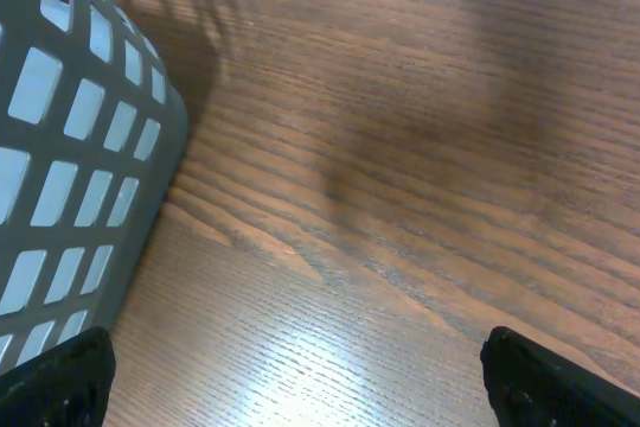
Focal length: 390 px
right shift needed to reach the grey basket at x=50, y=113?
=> No.
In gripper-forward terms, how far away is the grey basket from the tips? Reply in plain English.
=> Looking down the gripper's axis, the fingertips are behind the grey basket by 0.06m.
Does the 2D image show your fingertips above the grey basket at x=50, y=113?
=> No.
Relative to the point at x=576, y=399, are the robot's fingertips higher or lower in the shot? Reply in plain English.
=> The robot's fingertips are higher in the shot.
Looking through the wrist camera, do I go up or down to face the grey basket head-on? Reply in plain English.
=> In the wrist camera frame, the gripper points at the grey basket by going up.
